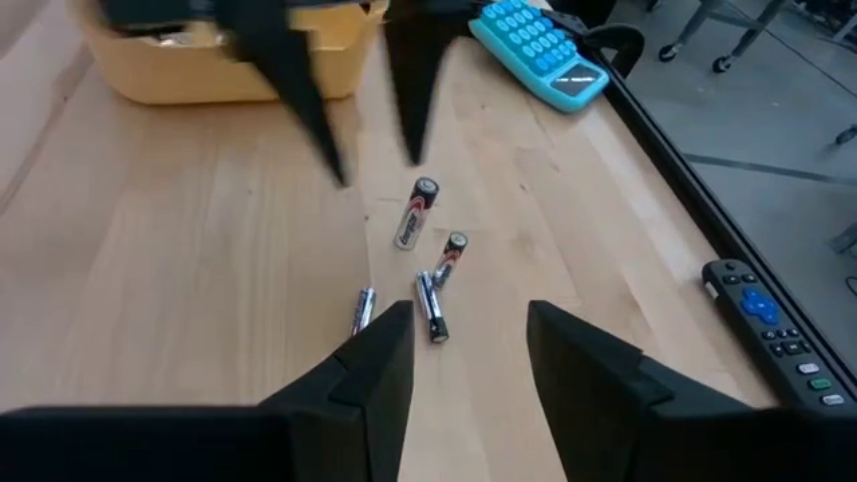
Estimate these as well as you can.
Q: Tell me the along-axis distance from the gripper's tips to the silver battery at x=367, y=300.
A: 11.8 cm
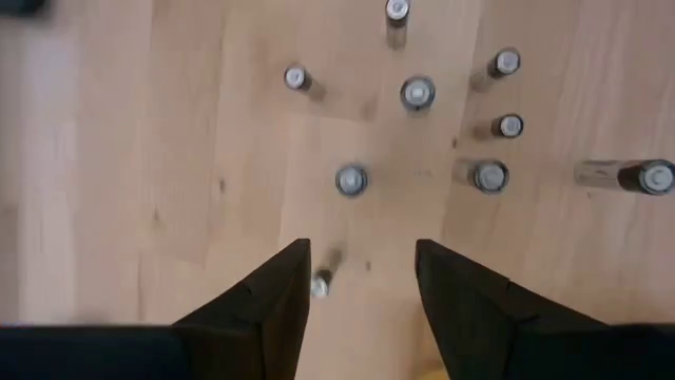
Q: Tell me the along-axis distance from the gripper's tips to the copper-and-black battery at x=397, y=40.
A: 10.0 cm
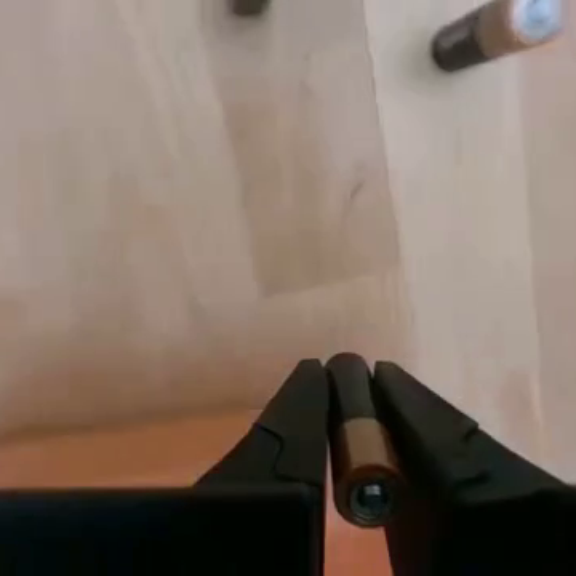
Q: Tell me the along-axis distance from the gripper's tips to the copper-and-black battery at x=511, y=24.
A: 3.4 cm
